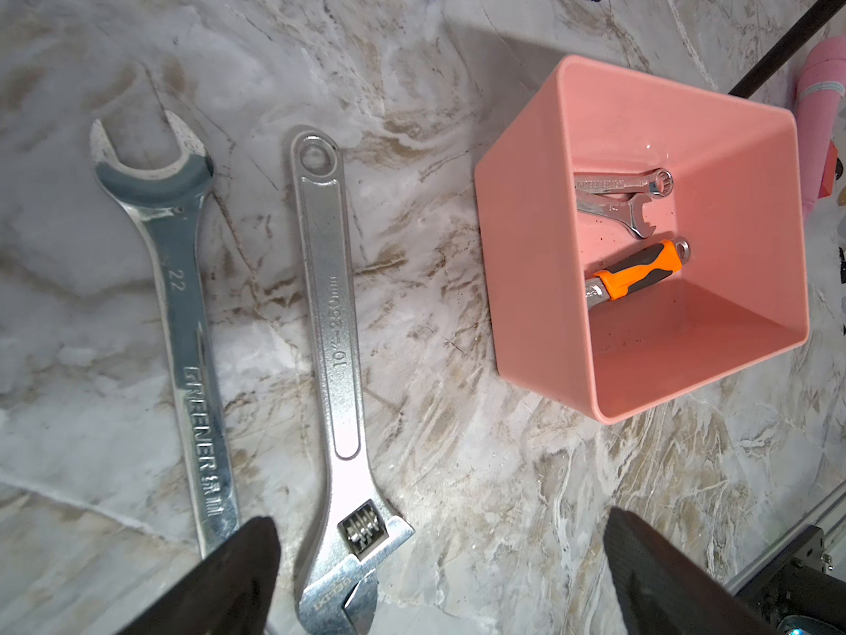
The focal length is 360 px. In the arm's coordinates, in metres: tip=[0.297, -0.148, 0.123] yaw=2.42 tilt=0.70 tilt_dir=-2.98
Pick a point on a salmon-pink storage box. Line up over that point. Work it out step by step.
Salmon-pink storage box: at (735, 302)
Where the gripper would land: (352, 443)
Gap right in the picture ≈ 0.296 m
Gap up in the picture ≈ 0.079 m
Picture right, in the arm's axes = (cos(yaw), sin(yaw)) = (cos(2.42), sin(2.42)) = (-0.751, 0.661)
Picture up, in the arm's axes = (-sin(yaw), cos(yaw)) = (-0.661, -0.751)
Move = gap right · picture right + gap up · picture up = 0.296 · (-0.751, 0.661) + 0.079 · (-0.661, -0.751) = (-0.275, 0.136) m
New position = tip + move = (0.297, -0.148) + (-0.275, 0.136) = (0.022, -0.012) m
Distance to move = √((-0.275)² + 0.136²) = 0.307 m
Already lined up (within 0.02 m)? 0.307 ≥ 0.02, so no
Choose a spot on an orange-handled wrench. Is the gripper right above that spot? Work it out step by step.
Orange-handled wrench: at (661, 259)
Where the gripper would land: (352, 443)
Gap right in the picture ≈ 0.245 m
Gap up in the picture ≈ 0.113 m
Picture right, in the arm's axes = (cos(yaw), sin(yaw)) = (cos(2.42), sin(2.42)) = (-0.751, 0.661)
Picture up, in the arm's axes = (-sin(yaw), cos(yaw)) = (-0.661, -0.751)
Move = gap right · picture right + gap up · picture up = 0.245 · (-0.751, 0.661) + 0.113 · (-0.661, -0.751) = (-0.259, 0.077) m
New position = tip + move = (0.297, -0.148) + (-0.259, 0.077) = (0.038, -0.071) m
Distance to move = √((-0.259)² + 0.077²) = 0.270 m
Lined up (within 0.02 m)? 0.270 ≥ 0.02, so no
